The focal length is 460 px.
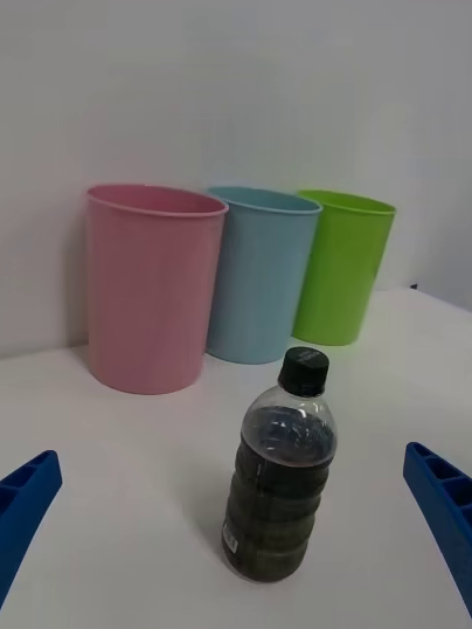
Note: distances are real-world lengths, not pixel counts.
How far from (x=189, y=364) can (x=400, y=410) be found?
283 mm

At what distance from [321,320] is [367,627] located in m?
0.465

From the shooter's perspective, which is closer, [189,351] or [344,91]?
[189,351]

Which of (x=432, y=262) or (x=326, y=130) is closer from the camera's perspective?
(x=326, y=130)

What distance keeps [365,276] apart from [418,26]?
43.0 centimetres

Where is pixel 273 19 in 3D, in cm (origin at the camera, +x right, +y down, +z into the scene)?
(5.0, -38.9, 61.4)

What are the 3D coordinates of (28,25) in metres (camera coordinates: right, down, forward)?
(-0.207, -0.289, 0.465)

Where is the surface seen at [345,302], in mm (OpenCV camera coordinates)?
(171, -19, 721)

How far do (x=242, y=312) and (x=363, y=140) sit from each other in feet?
1.344

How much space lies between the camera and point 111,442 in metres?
0.472

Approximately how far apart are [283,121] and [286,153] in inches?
1.93

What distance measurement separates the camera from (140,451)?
466 millimetres

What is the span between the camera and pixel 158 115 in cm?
57.7

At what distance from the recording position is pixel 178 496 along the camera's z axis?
416 millimetres

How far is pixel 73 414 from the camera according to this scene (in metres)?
0.505

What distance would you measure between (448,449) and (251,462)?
0.331m

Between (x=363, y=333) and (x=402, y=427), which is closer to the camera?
(x=402, y=427)

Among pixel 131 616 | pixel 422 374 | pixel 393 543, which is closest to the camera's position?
pixel 131 616

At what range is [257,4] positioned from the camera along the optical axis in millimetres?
593

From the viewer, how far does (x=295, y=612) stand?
1.065 feet

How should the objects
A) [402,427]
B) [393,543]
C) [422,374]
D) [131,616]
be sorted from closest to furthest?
1. [131,616]
2. [393,543]
3. [402,427]
4. [422,374]

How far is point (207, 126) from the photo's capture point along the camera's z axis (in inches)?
24.49

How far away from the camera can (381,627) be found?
321mm
